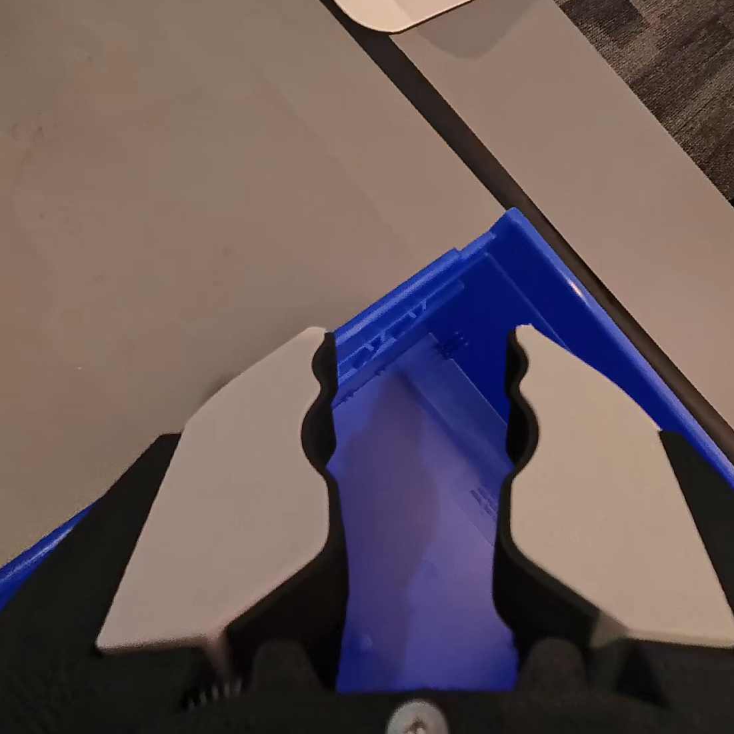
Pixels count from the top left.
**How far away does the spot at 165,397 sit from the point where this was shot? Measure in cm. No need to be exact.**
26 centimetres.

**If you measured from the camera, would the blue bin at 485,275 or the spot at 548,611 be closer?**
The spot at 548,611.

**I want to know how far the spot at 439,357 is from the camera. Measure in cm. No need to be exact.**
29 centimetres.

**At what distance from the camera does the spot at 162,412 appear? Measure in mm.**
258 millimetres.

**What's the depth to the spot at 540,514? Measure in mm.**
75 millimetres.

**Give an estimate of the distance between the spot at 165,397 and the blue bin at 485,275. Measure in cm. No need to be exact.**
16 centimetres.

